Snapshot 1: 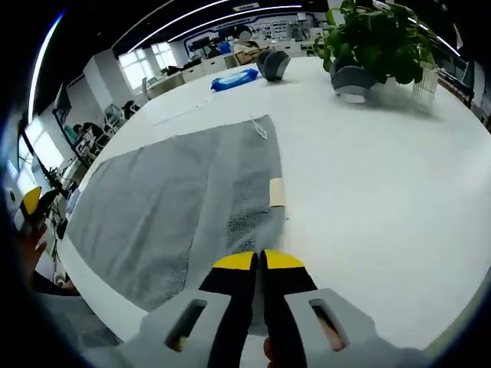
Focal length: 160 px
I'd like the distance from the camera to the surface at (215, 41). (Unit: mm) About 3954 millimeters from the camera.
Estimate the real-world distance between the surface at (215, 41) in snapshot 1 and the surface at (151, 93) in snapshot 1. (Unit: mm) Somewhere around 3482 millimeters.
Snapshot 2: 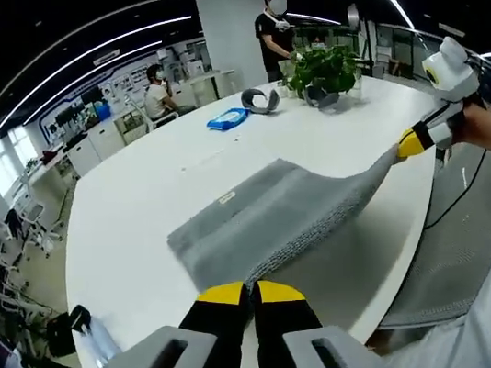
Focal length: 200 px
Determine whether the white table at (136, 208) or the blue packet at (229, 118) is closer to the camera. The white table is in front.
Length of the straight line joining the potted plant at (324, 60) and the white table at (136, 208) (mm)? That's roughly 888 millimeters.
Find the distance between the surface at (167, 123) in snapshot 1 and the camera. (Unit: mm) About 430 millimeters from the camera.
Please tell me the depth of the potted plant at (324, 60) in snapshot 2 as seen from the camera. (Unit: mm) I'd say 665 millimeters.
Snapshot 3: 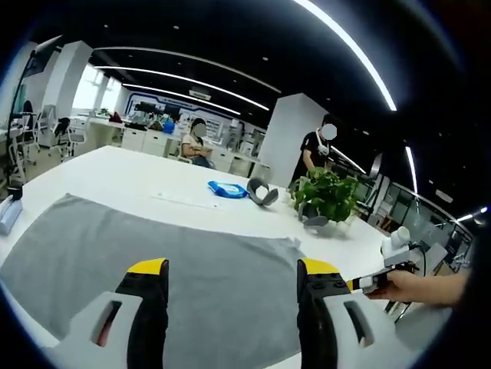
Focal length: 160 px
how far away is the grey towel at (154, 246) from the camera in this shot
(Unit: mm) Roughly 281 millimeters from the viewpoint.
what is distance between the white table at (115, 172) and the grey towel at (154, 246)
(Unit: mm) Somewhere around 438 millimeters.
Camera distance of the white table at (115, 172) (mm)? Close to 514 millimeters.
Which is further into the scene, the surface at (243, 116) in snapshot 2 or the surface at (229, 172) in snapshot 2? The more distant is the surface at (243, 116) in snapshot 2.
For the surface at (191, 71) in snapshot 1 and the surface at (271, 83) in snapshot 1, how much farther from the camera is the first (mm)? Close to 1706 millimeters.
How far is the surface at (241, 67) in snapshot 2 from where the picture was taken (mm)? Looks like 2909 millimeters.
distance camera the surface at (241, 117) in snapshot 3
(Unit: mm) That's 5534 millimeters.
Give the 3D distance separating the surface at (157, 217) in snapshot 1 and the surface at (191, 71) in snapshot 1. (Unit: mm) Approximately 2865 millimeters.
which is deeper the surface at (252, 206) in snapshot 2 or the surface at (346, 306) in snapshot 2 The surface at (252, 206) in snapshot 2 is more distant.
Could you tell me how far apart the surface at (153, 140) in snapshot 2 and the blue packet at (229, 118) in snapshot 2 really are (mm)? Roughly 405 millimeters.
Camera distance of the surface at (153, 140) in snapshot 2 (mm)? About 868 millimeters from the camera.
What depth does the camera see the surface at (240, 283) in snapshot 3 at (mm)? The camera is 273 millimeters from the surface at (240, 283) in snapshot 3.
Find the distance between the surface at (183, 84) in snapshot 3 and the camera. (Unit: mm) It's roughly 4873 millimeters from the lens.
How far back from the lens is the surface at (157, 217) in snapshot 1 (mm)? Depth: 199 millimeters.
